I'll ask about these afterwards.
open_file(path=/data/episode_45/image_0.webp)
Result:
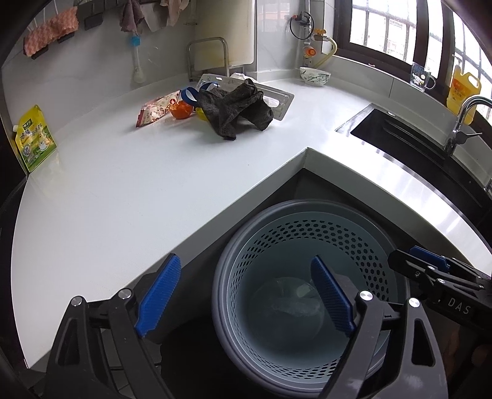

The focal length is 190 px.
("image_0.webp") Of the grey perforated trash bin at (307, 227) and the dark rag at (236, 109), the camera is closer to the dark rag.
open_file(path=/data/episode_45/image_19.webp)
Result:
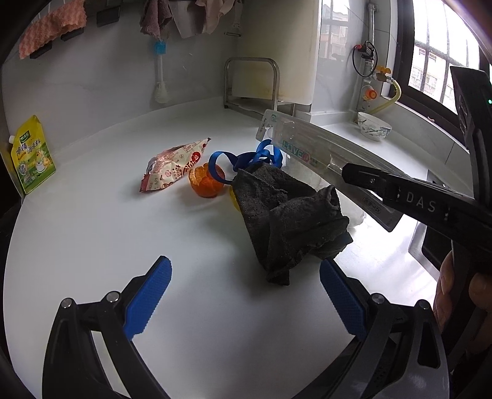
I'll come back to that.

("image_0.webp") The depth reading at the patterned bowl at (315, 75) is 49.7 cm.
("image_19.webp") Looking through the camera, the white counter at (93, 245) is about 16.7 cm away.
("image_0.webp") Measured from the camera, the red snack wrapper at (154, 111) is 31.2 cm away.
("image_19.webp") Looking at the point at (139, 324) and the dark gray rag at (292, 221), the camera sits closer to the point at (139, 324).
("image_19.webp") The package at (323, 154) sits 18.3 cm from the camera.
